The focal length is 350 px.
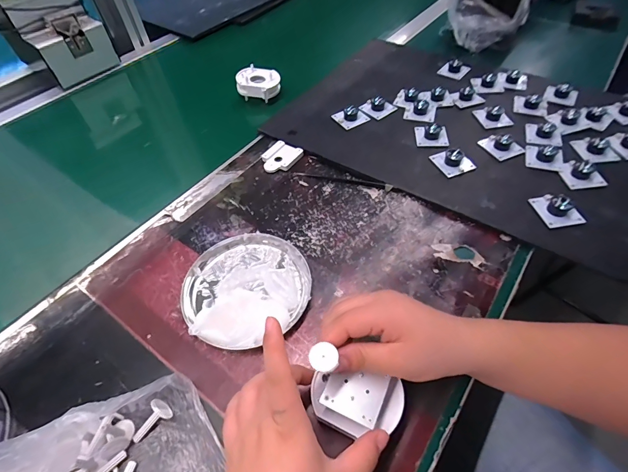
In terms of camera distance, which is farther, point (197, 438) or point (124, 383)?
point (124, 383)

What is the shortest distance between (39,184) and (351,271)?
17.50 inches

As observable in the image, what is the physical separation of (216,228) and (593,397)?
1.279 ft

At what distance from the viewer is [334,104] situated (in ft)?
1.805

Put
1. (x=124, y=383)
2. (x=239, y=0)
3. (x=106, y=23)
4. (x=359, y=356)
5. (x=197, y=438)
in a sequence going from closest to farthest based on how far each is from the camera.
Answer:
(x=359, y=356) → (x=197, y=438) → (x=124, y=383) → (x=106, y=23) → (x=239, y=0)

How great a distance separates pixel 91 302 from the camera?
361mm

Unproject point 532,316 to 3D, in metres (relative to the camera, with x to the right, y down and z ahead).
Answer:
(0.667, 0.244, 1.057)

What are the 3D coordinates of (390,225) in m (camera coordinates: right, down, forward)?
(0.090, -0.013, 0.406)

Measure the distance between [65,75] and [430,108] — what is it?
649 millimetres

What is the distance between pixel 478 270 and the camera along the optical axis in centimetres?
36.3

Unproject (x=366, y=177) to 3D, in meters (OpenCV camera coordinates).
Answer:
(0.068, -0.076, 0.451)

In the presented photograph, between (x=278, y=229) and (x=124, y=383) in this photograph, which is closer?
(x=124, y=383)

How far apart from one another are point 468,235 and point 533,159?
155 millimetres

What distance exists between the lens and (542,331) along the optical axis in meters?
0.283

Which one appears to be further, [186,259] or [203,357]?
[186,259]

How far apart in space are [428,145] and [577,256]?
22.2 cm

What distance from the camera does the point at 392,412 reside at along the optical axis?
0.263m

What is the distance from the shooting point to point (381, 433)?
244 millimetres

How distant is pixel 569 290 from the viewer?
0.969 metres

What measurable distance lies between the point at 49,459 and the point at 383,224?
0.348 m

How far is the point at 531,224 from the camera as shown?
38.7cm

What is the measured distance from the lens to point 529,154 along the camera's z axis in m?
0.451

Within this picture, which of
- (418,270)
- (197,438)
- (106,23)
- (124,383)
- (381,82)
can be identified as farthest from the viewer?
(106,23)
